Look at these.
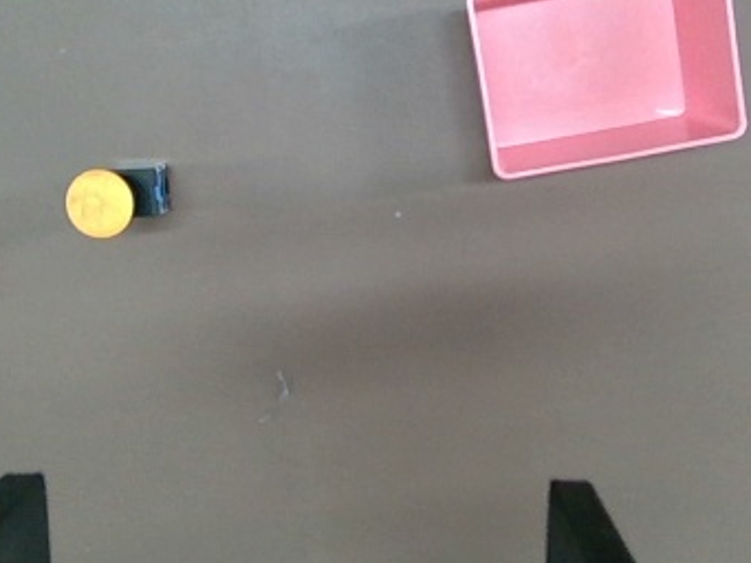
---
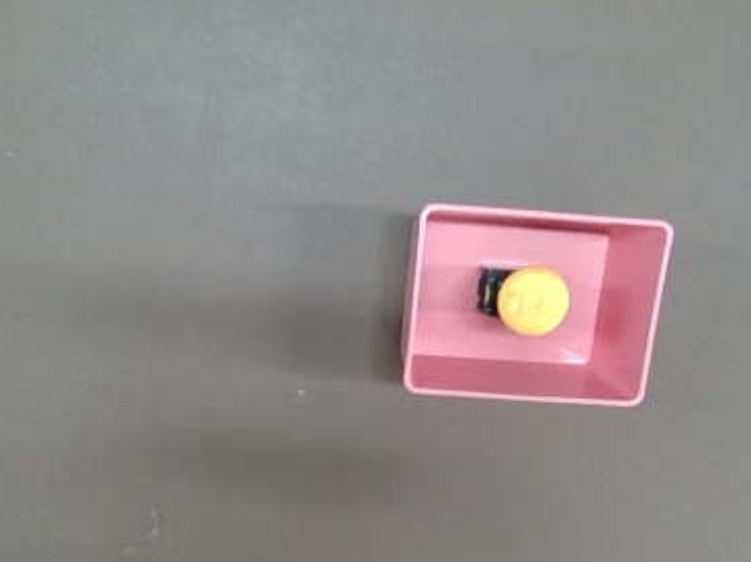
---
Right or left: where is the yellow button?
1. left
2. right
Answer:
2
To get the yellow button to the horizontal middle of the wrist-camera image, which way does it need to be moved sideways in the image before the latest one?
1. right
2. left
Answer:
1
